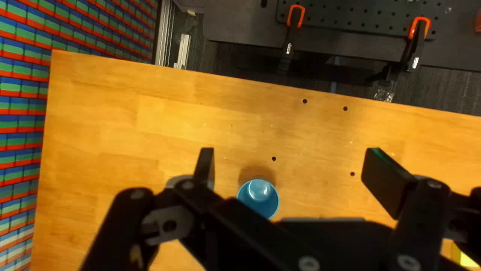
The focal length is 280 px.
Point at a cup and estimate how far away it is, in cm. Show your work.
Pixel: (261, 196)
Endpoints: (243, 184), (278, 207)
Span in the image = sqrt((278 - 243)^2 + (207 - 184)^2) = 42 px
True span ≈ 8.1 cm
Depth = focal length * true span / span in the image = 280 * 8.1 / 42 = 54.0 cm
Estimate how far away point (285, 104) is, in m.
0.551
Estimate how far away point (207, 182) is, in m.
0.123
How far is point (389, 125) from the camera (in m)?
0.533
